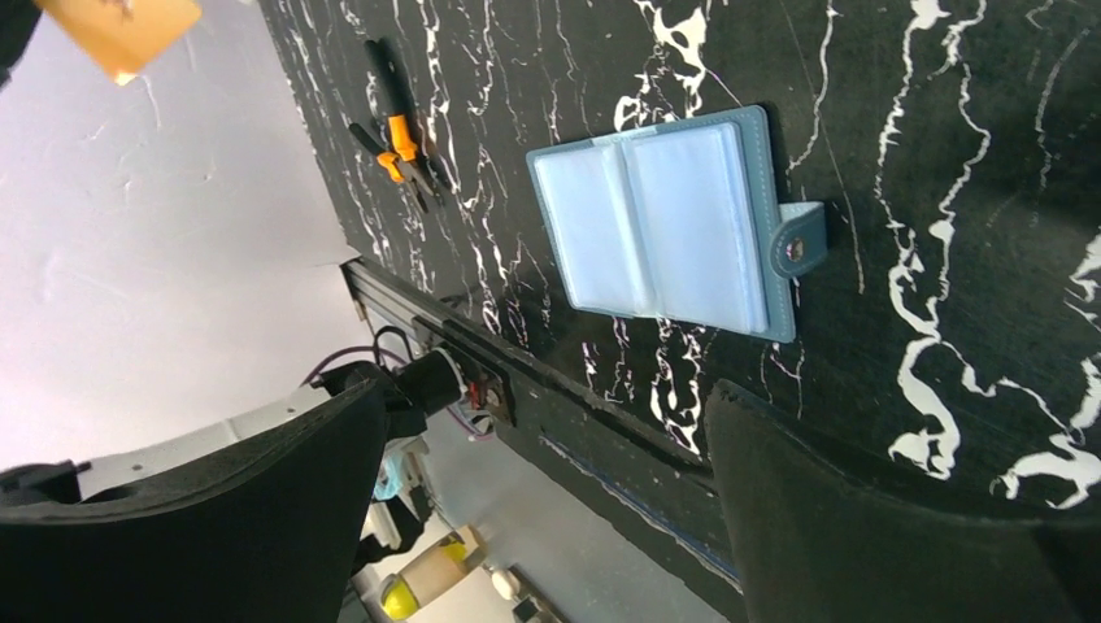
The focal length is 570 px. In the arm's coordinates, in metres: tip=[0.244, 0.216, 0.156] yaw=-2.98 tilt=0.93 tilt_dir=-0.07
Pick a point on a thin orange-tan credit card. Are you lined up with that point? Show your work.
Thin orange-tan credit card: at (123, 31)
Going straight down, the gripper lands at: (818, 232)
Gap right in the picture ≈ -0.268 m
Gap up in the picture ≈ 0.047 m
Picture right, in the arm's axes = (cos(yaw), sin(yaw)) = (cos(-2.98), sin(-2.98)) = (-0.987, -0.161)
Picture up, in the arm's axes = (-sin(yaw), cos(yaw)) = (0.161, -0.987)
Move = gap right · picture right + gap up · picture up = -0.268 · (-0.987, -0.161) + 0.047 · (0.161, -0.987) = (0.272, -0.003) m
Target = tip + move = (0.244, 0.216) + (0.272, -0.003) = (0.516, 0.213) m
Distance to move = √(0.272² + (-0.003)²) = 0.272 m
Lined up (within 0.02 m)? 0.272 ≥ 0.02, so no
